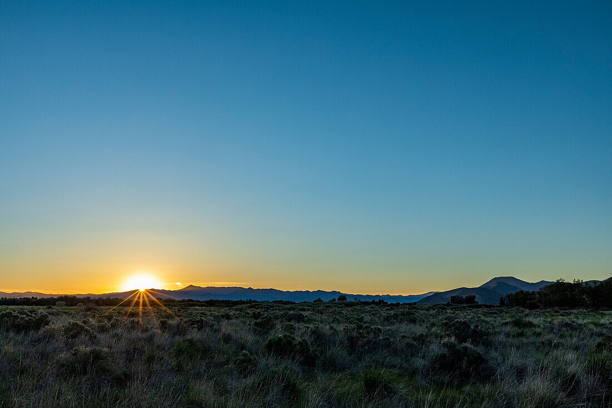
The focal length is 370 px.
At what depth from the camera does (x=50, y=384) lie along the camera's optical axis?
5.64m

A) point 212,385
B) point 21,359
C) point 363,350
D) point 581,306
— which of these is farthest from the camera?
point 581,306

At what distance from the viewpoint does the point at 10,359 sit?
7.03 m

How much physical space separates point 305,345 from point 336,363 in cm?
93

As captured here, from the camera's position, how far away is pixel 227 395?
545 centimetres

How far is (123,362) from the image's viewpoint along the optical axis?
288 inches

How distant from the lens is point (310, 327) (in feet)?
46.5

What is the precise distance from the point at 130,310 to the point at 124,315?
875 cm

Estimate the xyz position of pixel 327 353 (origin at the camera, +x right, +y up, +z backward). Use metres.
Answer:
(0.56, -3.88, -9.53)

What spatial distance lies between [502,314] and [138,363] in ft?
95.7

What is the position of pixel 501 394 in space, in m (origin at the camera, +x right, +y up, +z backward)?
(3.17, -3.09, -5.96)

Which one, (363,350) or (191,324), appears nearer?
(363,350)

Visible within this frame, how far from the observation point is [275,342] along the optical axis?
9641 mm

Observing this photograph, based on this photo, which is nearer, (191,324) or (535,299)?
(191,324)

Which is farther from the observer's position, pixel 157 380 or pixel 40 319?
pixel 40 319

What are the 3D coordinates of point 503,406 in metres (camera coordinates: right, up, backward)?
(3.06, -3.13, -5.70)

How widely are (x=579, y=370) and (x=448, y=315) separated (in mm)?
16979

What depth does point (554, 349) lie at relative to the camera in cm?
1098

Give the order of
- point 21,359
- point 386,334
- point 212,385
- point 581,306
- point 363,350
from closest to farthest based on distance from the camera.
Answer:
point 212,385, point 21,359, point 363,350, point 386,334, point 581,306

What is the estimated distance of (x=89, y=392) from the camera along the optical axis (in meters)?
5.59

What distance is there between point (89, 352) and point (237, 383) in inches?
122

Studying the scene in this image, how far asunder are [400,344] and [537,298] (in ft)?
269

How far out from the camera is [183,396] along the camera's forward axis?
550cm
